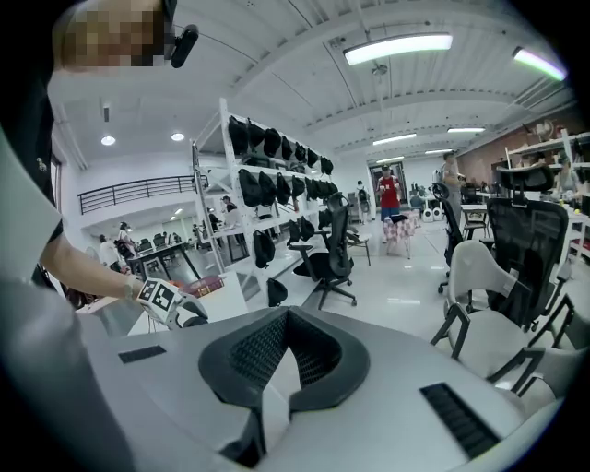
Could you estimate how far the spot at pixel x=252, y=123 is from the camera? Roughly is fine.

0.9 metres from the camera.

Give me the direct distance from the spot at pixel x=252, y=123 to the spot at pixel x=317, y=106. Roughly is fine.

2.0 metres

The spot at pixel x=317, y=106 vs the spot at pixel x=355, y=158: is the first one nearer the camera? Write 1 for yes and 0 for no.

1

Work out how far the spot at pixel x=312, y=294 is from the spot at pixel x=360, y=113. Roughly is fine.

Close to 3.3 metres.

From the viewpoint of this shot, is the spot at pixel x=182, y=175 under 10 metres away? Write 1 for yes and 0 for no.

1

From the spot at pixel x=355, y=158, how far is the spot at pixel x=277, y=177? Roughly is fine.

Around 4.6 metres, point to point.

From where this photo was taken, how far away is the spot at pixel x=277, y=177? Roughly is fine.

1.1 metres from the camera.

